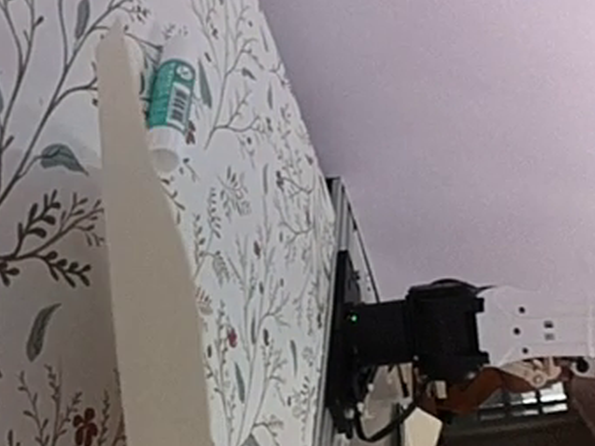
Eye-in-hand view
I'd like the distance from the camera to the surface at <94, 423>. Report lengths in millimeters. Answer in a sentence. The estimated depth of the surface at <94, 423> from the camera is 192 millimeters.
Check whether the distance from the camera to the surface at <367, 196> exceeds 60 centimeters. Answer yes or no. Yes.
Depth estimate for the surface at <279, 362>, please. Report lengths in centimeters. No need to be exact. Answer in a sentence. Looking through the camera, the surface at <279, 362> is about 40 centimeters away.
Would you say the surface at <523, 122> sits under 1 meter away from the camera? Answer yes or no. Yes.
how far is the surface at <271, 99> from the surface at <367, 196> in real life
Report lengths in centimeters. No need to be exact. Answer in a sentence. Measured in 3D, the distance from the surface at <367, 196> to the surface at <271, 99> is 28 centimeters.
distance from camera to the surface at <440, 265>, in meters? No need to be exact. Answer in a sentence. The z-distance from the camera to the surface at <440, 265> is 0.82 meters.
